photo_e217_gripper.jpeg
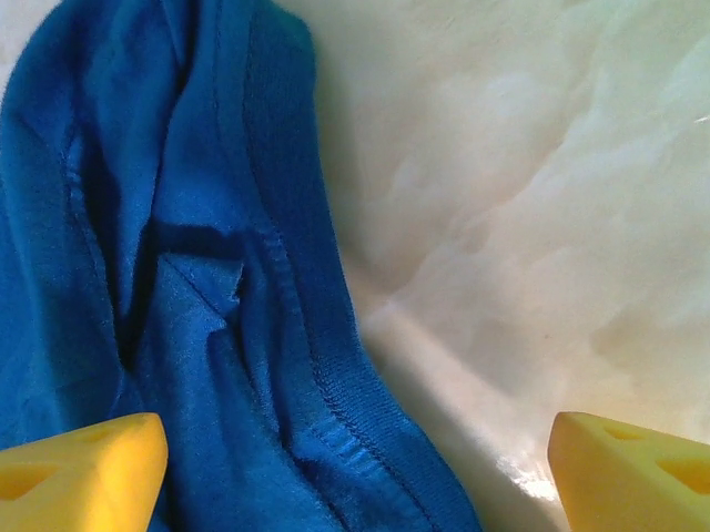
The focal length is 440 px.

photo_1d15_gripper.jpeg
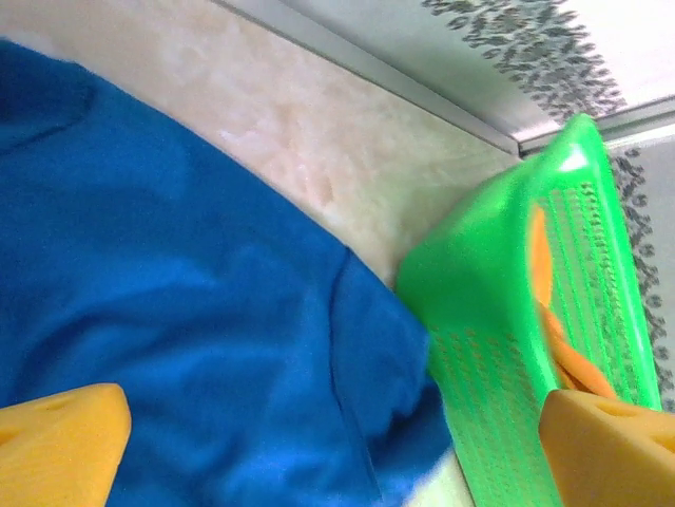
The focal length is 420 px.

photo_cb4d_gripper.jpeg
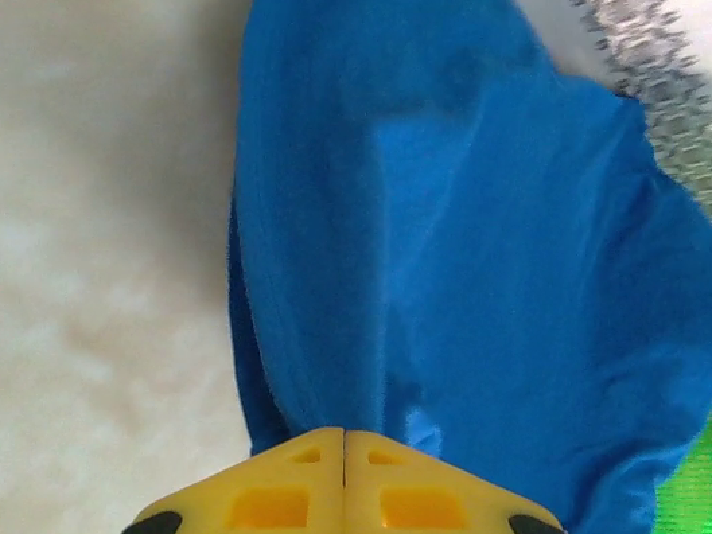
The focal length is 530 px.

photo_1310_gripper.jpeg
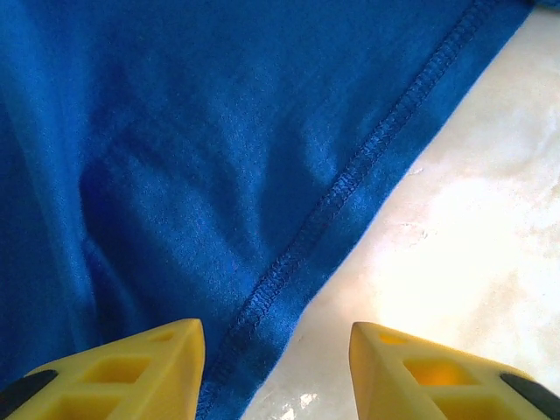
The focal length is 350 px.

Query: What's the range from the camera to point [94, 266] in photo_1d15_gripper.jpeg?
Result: 141 mm or so.
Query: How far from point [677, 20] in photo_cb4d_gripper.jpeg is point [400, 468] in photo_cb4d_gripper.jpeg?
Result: Approximately 569 mm.
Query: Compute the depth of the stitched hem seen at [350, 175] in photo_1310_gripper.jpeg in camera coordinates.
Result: It's 116 mm away.
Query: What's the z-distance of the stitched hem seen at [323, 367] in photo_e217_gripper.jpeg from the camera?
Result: Somewhere near 109 mm.
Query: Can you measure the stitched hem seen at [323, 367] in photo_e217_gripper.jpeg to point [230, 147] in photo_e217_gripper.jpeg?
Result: Around 60 mm, point to point.
